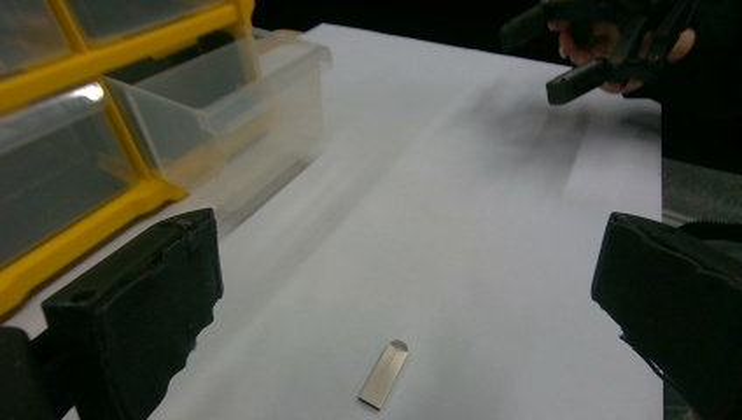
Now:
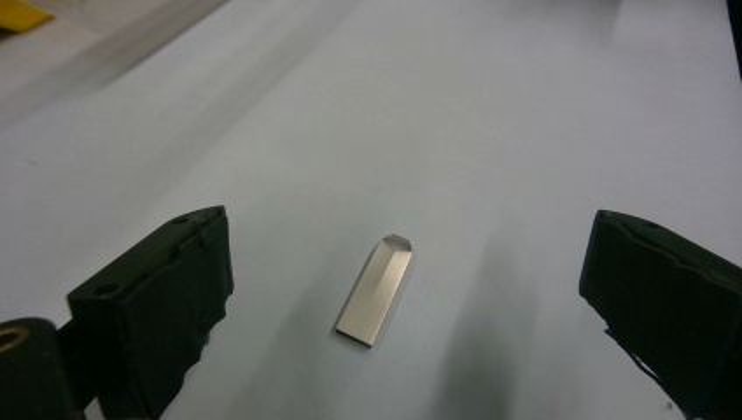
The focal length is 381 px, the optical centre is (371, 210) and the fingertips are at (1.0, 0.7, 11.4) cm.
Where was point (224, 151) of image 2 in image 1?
[295, 282]
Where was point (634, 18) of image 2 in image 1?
[584, 175]
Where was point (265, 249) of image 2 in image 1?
[318, 346]
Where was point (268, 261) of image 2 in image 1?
[319, 354]
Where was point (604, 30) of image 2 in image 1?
[561, 183]
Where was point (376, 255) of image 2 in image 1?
[386, 353]
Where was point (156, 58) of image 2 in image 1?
[255, 216]
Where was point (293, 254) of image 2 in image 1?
[335, 350]
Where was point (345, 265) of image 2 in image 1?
[366, 358]
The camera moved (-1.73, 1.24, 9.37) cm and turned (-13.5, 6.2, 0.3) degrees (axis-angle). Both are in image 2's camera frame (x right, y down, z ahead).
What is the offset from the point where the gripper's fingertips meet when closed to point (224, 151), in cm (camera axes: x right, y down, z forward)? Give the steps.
Match in image 1: (295, 282)
Lens distortion: small
With the camera's turn undone = (295, 282) rotated by (13.5, -6.2, -0.3) degrees = (253, 193)
Parallax in y = 193 - 151 = 42 px
Pixels from centre = 193 - 210 = -17 px
Depth = (focal length × move down - pixels from centre × move ahead) / parallax = (381 × 1.24 - (-17) × 9.37) / 42 = (472.44 - (-159.29)) / 42 = 631.73 / 42 = 15.0 cm
Right of the camera = (x - centre x) × depth / focal length = (224 - 371) × 15.0 / 381 = -5.8 cm
Down from the camera = (y - centre y) × depth / focal length = (151 - 210) × 15.0 / 381 = -2.3 cm
From the fingertips = (right, down, depth) - fingertips = (-5.8, -2.3, 15.0) - (1.0, 0.7, 11.4) = (-6.8, -3.0, 3.6) cm
Would the fingertips close on that exact spot? no
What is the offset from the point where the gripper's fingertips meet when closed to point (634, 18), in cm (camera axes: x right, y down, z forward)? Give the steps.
Match in image 1: (584, 175)
Lens distortion: small
With the camera's turn undone = (584, 175) rotated by (13.5, -6.2, -0.3) degrees = (541, 84)
Parallax in x = 541 - 634 = -93 px
Pixels from centre = 541 - 371 = 170 px
Depth = (focal length × move right - pixels from centre × move ahead) / parallax = (381 × (-1.73) - 170 × 9.37) / (-93) = (-659.13 - 1592.9) / (-93) = -2252.03 / (-93) = 24.2 cm
Right of the camera ≈ 16.9 cm
Down from the camera ≈ -12.3 cm
From the fingertips = (right, down, depth) - fingertips = (16.9, -12.3, 24.2) - (1.0, 0.7, 11.4) = (15.9, -13.0, 12.8) cm
Would the fingertips close on that exact spot? no
